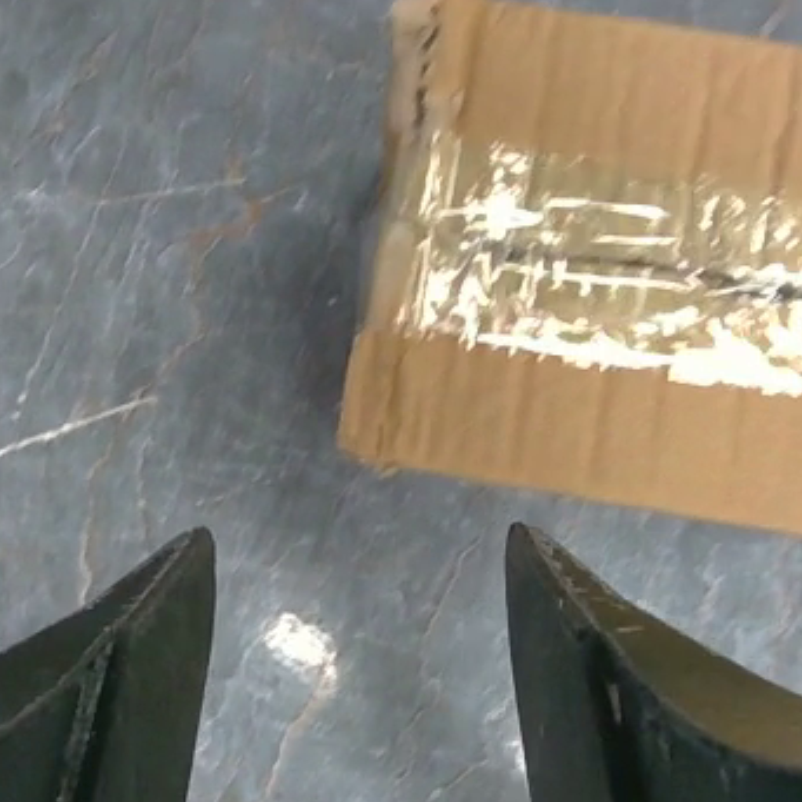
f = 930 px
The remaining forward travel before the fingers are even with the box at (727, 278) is 81 mm.
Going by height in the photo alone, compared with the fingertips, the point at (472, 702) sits lower.
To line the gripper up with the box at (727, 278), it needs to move 84 mm right.
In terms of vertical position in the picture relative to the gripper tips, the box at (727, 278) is further up.
